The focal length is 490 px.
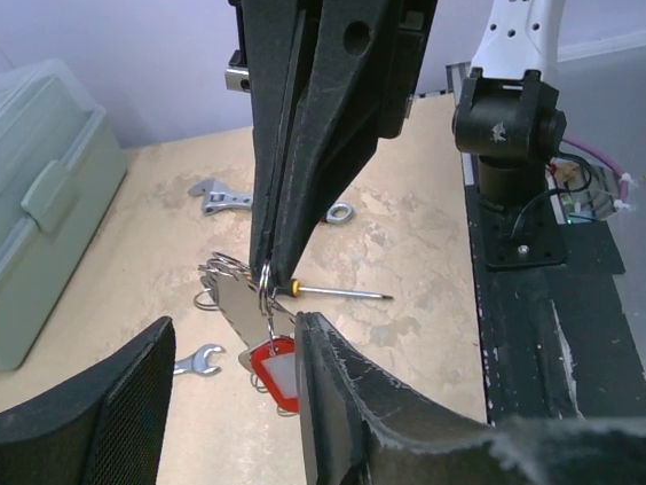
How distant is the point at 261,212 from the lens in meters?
0.16

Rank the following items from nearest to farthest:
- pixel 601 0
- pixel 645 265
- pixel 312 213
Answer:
pixel 312 213 → pixel 645 265 → pixel 601 0

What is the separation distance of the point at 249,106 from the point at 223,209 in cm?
24.8

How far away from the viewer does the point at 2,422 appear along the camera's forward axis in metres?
0.07

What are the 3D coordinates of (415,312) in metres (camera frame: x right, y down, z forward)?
(0.087, 0.068, 0.491)

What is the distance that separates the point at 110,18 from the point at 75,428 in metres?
0.83

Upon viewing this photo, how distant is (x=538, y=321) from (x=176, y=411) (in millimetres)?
347

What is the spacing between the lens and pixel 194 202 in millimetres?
705

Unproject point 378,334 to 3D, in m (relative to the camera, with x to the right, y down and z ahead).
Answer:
(0.052, 0.088, 0.483)

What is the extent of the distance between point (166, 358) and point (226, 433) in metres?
0.35

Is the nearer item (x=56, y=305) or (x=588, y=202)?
(x=588, y=202)

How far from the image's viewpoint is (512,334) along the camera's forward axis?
45.0 cm

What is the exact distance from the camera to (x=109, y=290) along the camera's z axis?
618 millimetres

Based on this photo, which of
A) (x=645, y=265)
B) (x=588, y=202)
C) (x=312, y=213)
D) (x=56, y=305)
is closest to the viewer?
(x=312, y=213)

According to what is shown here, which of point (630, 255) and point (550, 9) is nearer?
point (550, 9)

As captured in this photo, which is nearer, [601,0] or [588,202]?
[588,202]

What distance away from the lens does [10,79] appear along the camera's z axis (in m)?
0.67

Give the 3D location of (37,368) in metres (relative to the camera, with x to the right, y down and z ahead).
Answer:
(-0.344, 0.152, 0.555)

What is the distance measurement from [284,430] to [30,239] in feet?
1.28

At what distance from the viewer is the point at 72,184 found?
25.53 inches

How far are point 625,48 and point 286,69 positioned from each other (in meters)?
0.70

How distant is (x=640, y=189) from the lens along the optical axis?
20.40 inches

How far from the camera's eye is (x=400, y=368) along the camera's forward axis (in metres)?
0.45
